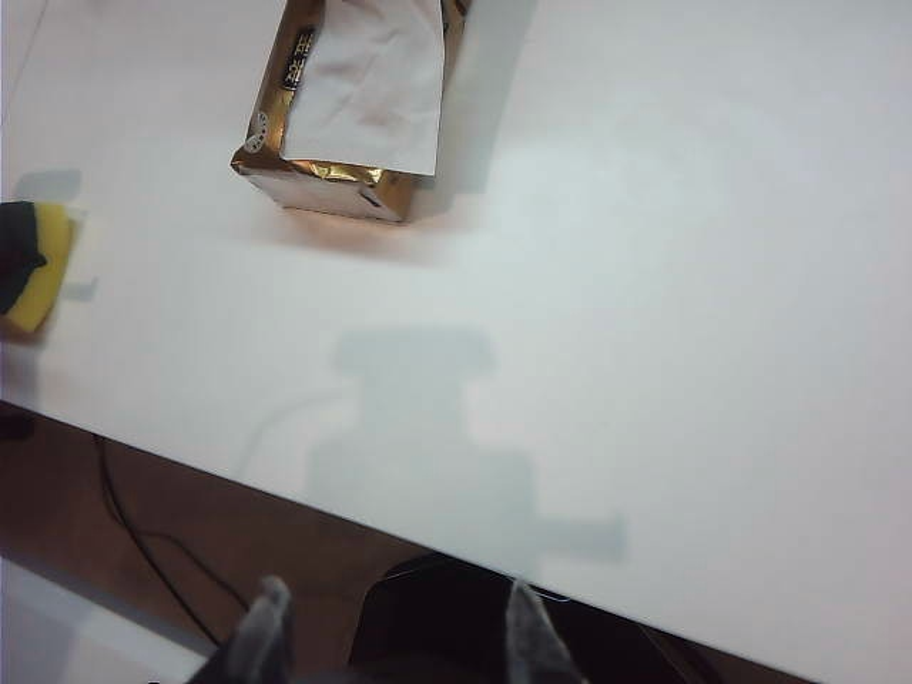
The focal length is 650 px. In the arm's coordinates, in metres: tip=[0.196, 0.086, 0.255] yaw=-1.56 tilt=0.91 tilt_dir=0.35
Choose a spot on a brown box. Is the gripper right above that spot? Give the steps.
Brown box: pixel (356, 191)
Spot straight below the gripper: (644, 557)
Offset right in the picture ~ -0.139 m
Offset up in the picture ~ 0.192 m
Picture right, in the arm's axes = (cos(yaw), sin(yaw)) = (cos(-1.56), sin(-1.56)) = (0.011, -1.000)
Picture up, in the arm's axes = (-sin(yaw), cos(yaw)) = (1.000, 0.011)
Move = offset right * picture right + offset up * picture up = -0.139 * (0.011, -1.000) + 0.192 * (1.000, 0.011) = (0.190, 0.141) m
Goal = tip + move = (0.196, 0.086) + (0.190, 0.141) = (0.386, 0.227) m
Distance to move = sqrt(0.190**2 + 0.141**2) = 0.237 m
Lined up (within 0.02 m)? 0.237 >= 0.02, so no
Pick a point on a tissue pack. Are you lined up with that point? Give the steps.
Tissue pack: pixel (352, 117)
Spot straight below the gripper: (644, 557)
Offset right in the picture ~ -0.135 m
Offset up in the picture ~ 0.227 m
Picture right, in the arm's axes = (cos(yaw), sin(yaw)) = (cos(-1.56), sin(-1.56)) = (0.011, -1.000)
Picture up, in the arm's axes = (-sin(yaw), cos(yaw)) = (1.000, 0.011)
Move = offset right * picture right + offset up * picture up = -0.135 * (0.011, -1.000) + 0.227 * (1.000, 0.011) = (0.226, 0.137) m
Goal = tip + move = (0.196, 0.086) + (0.226, 0.137) = (0.422, 0.223) m
Distance to move = sqrt(0.226**2 + 0.137**2) = 0.264 m
Lined up (within 0.02 m)? 0.264 >= 0.02, so no
